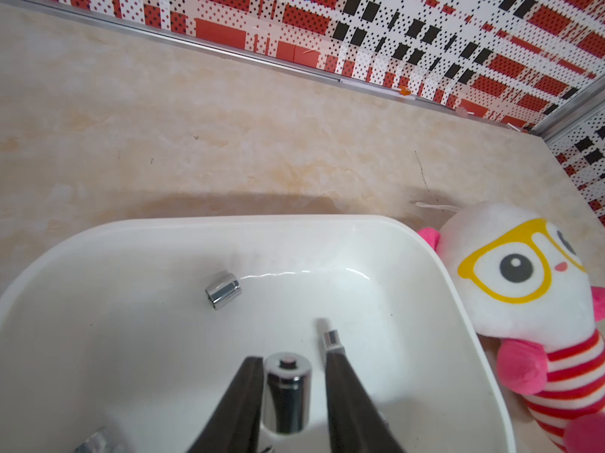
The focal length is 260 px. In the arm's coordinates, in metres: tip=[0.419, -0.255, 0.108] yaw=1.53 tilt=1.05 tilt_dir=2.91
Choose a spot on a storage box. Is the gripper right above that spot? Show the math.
Storage box: at (202, 224)
Where the gripper would land: (293, 367)
Error right in the picture ≈ -0.044 m
Error up in the picture ≈ 0.068 m
Picture right, in the arm's axes = (cos(yaw), sin(yaw)) = (cos(1.53), sin(1.53)) = (0.041, 0.999)
Picture up, in the arm's axes = (-sin(yaw), cos(yaw)) = (-0.999, 0.041)
Move = error right × picture right + error up × picture up = -0.044 × (0.041, 0.999) + 0.068 × (-0.999, 0.041) = (-0.070, -0.041) m
Goal = tip + move = (0.419, -0.255) + (-0.070, -0.041) = (0.349, -0.296) m
Length of the move = √((-0.070)² + (-0.041)²) = 0.081 m
Lined up (within 0.02 m)? 0.081 ≥ 0.02, so no
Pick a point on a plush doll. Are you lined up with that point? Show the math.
Plush doll: at (516, 274)
Where the gripper would land: (293, 367)
Error right in the picture ≈ 0.185 m
Error up in the picture ≈ 0.063 m
Picture right, in the arm's axes = (cos(yaw), sin(yaw)) = (cos(1.53), sin(1.53)) = (0.041, 0.999)
Picture up, in the arm's axes = (-sin(yaw), cos(yaw)) = (-0.999, 0.041)
Move = error right × picture right + error up × picture up = 0.185 × (0.041, 0.999) + 0.063 × (-0.999, 0.041) = (-0.055, 0.187) m
Goal = tip + move = (0.419, -0.255) + (-0.055, 0.187) = (0.364, -0.068) m
Length of the move = √((-0.055)² + 0.187²) = 0.195 m
Lined up (within 0.02 m)? 0.195 ≥ 0.02, so no
